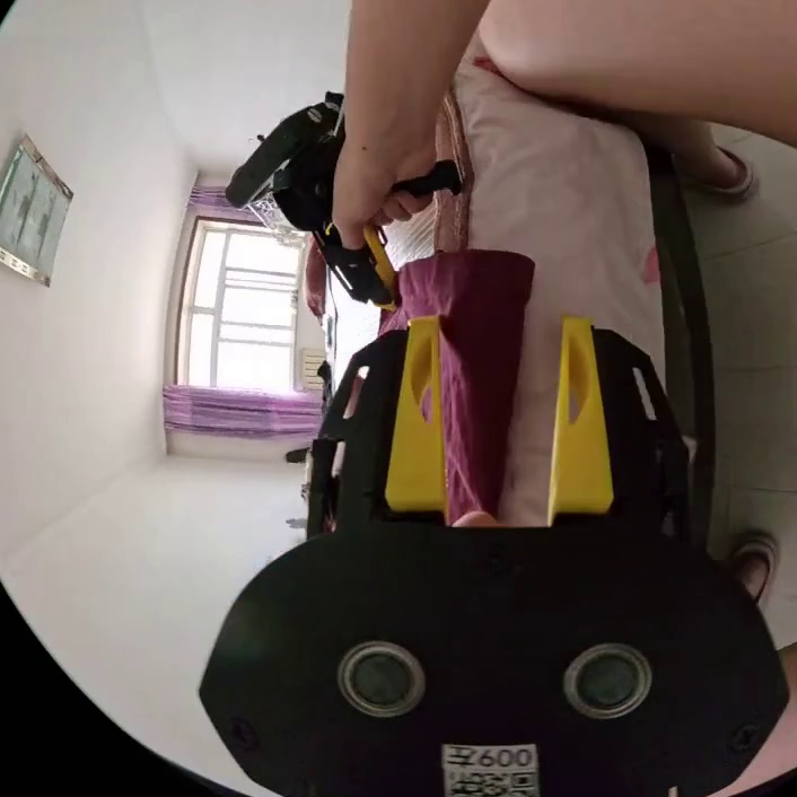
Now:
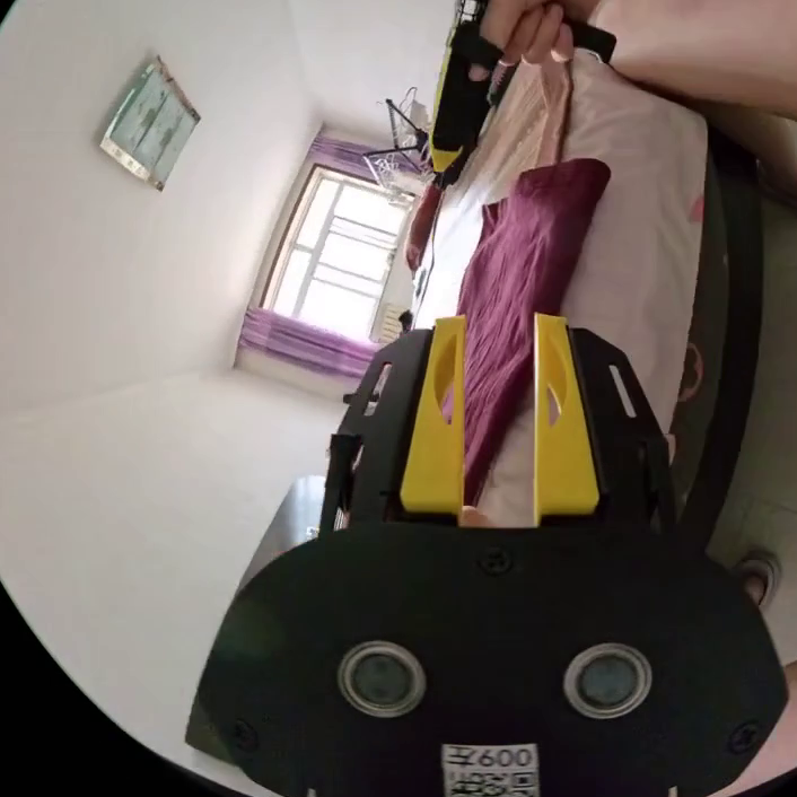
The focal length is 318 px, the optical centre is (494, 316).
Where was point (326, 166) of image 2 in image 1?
[208, 217]
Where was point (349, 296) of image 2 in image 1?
[262, 350]
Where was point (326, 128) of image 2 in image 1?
[202, 175]
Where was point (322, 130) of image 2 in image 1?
[198, 179]
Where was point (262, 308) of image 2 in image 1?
[177, 385]
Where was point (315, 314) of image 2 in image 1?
[232, 377]
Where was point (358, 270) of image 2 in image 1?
[264, 320]
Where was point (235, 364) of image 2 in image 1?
[167, 450]
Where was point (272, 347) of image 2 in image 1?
[199, 423]
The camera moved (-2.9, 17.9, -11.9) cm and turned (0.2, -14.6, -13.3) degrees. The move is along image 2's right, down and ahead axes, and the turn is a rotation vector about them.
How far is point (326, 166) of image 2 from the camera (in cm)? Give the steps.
In image 1: (208, 217)
Lens distortion: too large to triangulate
Depth ≈ 477.3 cm
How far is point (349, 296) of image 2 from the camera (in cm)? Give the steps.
In image 1: (262, 350)
Lens distortion: too large to triangulate
Depth ≈ 532.1 cm
